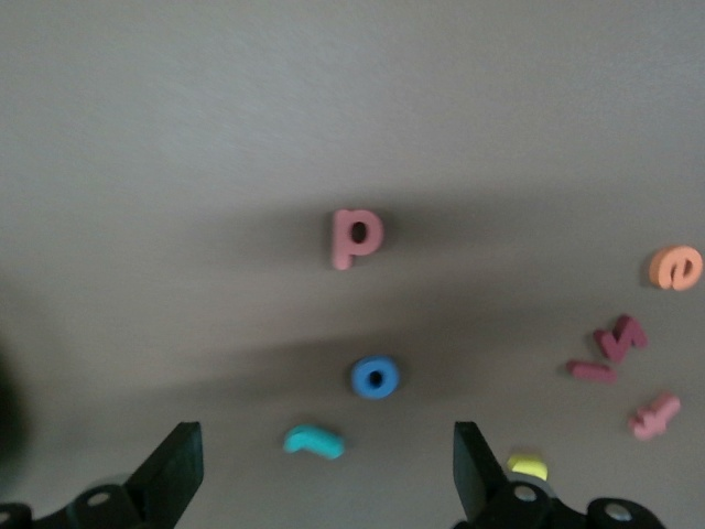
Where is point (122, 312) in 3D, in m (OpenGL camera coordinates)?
(-0.130, -0.024, -0.236)

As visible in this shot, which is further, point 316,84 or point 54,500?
point 54,500

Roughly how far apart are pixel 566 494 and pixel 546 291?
14.5 cm

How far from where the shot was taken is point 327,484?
0.886 feet

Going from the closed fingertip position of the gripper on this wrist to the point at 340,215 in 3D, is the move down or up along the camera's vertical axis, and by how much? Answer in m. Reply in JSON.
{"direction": "up", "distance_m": 0.090}

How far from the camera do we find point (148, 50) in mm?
206

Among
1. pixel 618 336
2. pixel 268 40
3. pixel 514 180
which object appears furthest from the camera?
pixel 618 336

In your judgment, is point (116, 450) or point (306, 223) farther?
point (116, 450)

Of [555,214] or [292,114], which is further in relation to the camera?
[555,214]

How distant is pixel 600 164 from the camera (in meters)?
0.232

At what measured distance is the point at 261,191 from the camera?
0.225 m

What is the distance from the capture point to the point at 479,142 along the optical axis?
0.225 metres

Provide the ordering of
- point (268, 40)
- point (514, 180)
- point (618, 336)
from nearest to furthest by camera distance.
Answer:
1. point (268, 40)
2. point (514, 180)
3. point (618, 336)

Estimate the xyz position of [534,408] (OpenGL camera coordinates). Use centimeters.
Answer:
(11.2, -8.7, -26.5)

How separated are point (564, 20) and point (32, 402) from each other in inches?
14.09

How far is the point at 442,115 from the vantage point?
221mm

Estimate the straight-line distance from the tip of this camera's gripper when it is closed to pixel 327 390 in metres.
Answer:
0.091

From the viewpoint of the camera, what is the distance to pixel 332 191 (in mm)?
227

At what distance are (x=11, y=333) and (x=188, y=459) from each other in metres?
0.169

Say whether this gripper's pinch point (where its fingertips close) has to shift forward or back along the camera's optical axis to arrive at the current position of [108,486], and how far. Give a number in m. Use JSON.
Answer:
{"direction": "back", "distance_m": 0.056}

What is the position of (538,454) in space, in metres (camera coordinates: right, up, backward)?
(0.118, -0.120, -0.274)

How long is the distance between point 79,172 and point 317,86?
0.426 feet

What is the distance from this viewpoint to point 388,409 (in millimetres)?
260

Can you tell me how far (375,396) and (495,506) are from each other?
6.02 inches

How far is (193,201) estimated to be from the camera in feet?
0.736

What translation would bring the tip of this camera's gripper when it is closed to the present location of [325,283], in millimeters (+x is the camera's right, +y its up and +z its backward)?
(-7, 54, -75)

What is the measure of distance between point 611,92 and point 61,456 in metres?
0.376
